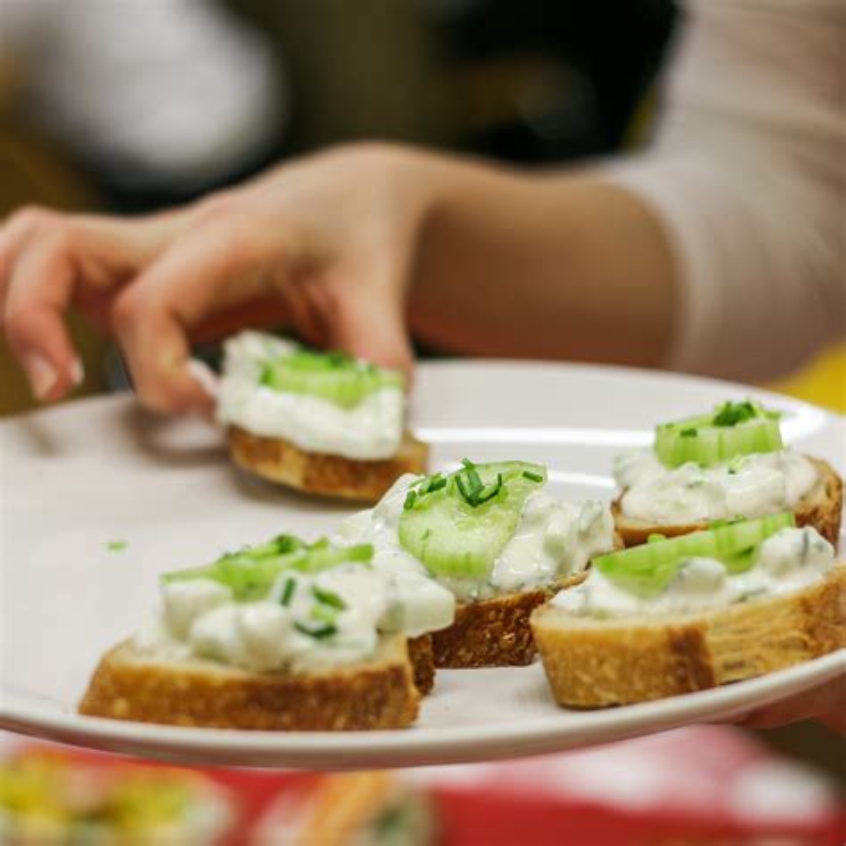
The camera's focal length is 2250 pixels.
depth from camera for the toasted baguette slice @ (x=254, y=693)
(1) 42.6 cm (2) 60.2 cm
1
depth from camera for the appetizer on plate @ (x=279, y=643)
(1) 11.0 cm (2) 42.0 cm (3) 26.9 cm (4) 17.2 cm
2
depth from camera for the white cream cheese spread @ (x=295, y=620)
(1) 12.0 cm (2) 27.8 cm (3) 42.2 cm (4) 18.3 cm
3
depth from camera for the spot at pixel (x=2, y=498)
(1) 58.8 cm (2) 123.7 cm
1
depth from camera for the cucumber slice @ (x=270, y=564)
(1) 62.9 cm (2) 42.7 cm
2
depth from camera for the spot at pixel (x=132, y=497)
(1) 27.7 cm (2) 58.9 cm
2
